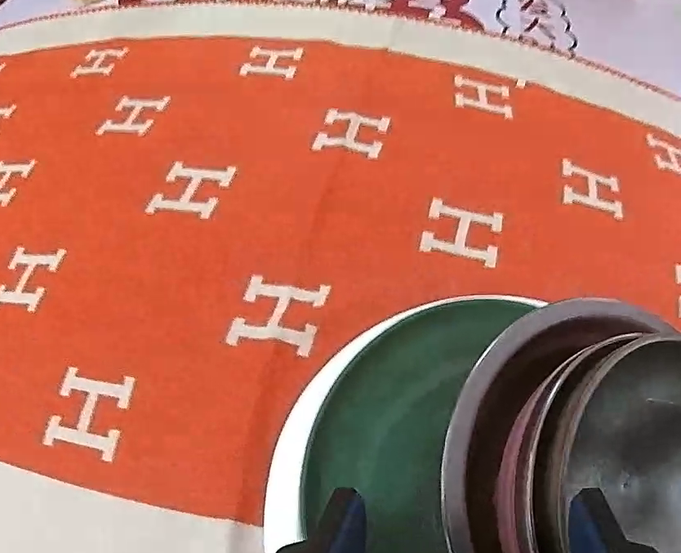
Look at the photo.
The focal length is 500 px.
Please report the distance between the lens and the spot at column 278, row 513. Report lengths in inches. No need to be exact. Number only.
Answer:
7
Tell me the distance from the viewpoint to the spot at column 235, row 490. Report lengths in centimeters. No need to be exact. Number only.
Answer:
21
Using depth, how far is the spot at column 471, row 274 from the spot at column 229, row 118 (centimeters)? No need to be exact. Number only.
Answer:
21
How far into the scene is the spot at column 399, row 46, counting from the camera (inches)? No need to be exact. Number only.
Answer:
16
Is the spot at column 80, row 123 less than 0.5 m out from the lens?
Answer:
Yes.
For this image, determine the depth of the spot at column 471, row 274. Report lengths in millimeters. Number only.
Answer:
275
